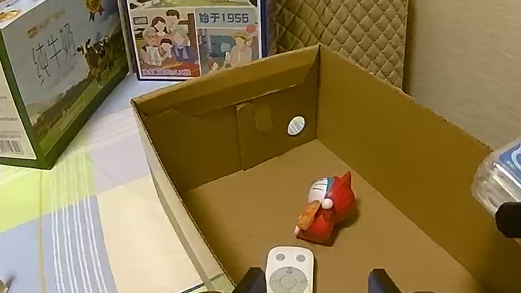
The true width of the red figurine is 0.046 meters.
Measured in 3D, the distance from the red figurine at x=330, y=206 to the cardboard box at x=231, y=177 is 0.140 meters.
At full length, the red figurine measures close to 0.066 meters.
